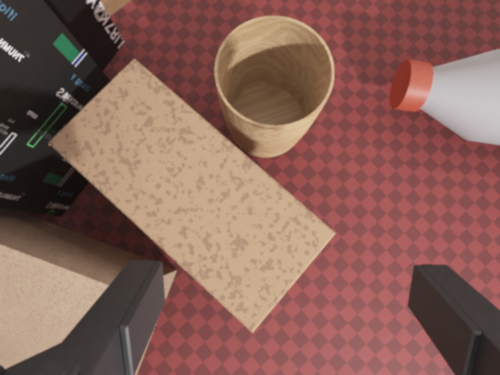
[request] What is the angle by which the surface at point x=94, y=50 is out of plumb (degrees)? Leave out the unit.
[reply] 0
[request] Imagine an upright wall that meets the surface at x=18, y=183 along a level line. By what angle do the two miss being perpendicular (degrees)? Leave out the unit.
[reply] 90
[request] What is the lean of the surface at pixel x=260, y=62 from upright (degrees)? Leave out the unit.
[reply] 3
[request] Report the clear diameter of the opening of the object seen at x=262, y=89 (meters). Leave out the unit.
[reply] 0.056
